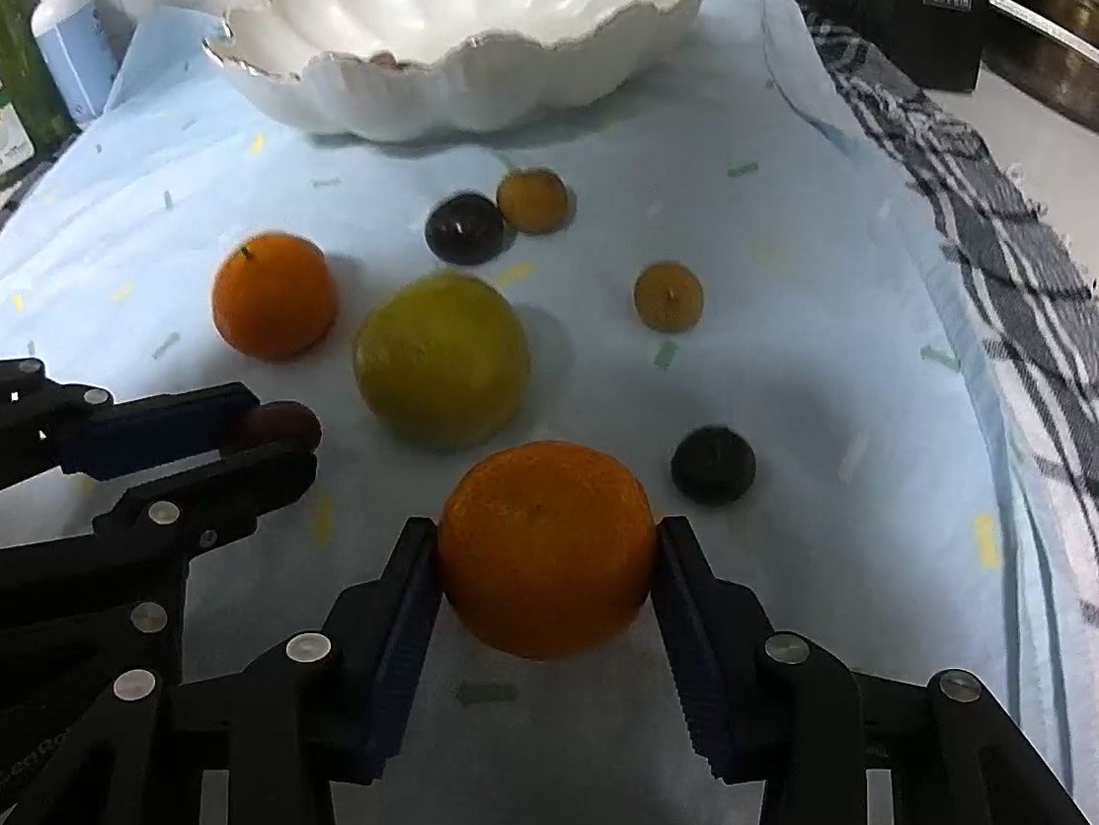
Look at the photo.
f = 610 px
Toward the white scalloped bowl at (501, 41), the orange at (545, 533) must move in the image in this vertical direction: up.
In camera directions, the yellow fruit at (440, 359) must be moved to the orange at (545, 533) by 2.6 centimetres to the right, 3.0 centimetres down and 4.6 centimetres back.
depth from camera, the orange at (545, 533) vs the white scalloped bowl at (501, 41): closer
